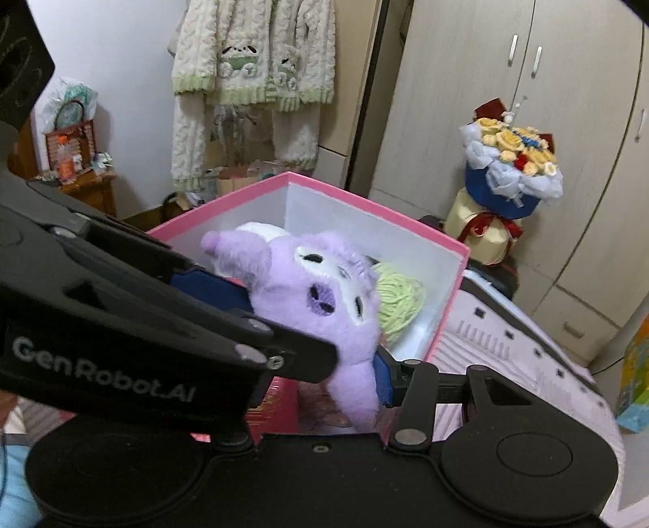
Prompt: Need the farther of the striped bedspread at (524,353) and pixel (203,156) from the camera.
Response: Pixel (203,156).

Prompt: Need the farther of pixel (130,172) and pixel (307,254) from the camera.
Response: Pixel (130,172).

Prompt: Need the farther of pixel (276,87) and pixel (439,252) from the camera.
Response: Pixel (276,87).

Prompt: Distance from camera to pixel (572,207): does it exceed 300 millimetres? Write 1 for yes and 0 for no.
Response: 1

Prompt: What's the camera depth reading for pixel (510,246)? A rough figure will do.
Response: 633 millimetres.

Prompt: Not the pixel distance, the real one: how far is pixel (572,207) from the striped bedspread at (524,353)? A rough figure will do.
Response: 625 millimetres.

